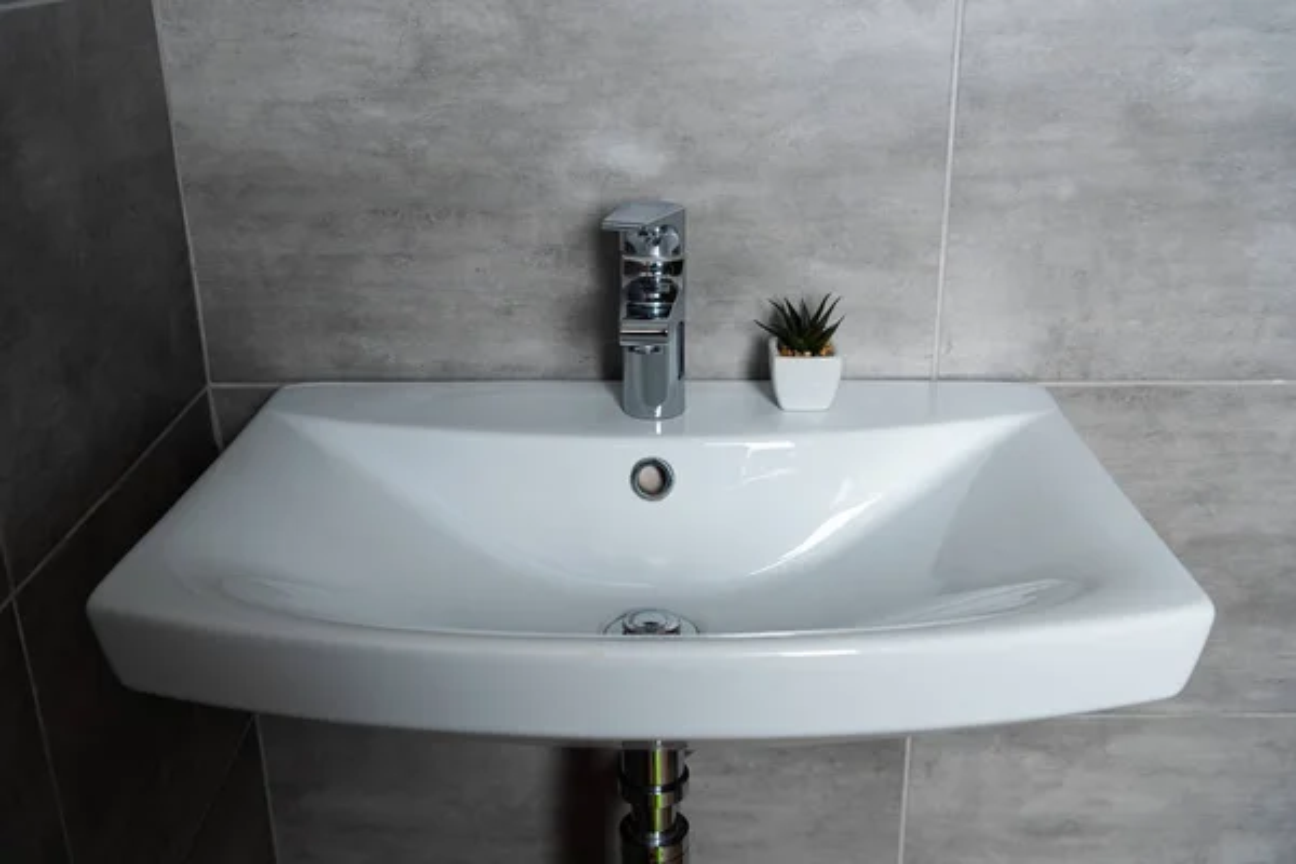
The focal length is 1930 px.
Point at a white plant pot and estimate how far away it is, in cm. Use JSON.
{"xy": [804, 379], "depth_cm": 146.6}
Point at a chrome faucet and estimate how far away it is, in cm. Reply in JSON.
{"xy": [651, 307], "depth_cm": 141.5}
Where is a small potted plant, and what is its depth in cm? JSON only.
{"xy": [804, 353], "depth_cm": 147.1}
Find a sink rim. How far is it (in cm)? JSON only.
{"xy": [659, 659], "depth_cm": 113.1}
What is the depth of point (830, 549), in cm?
142.4
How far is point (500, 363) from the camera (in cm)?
154.7
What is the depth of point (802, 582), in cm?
141.1
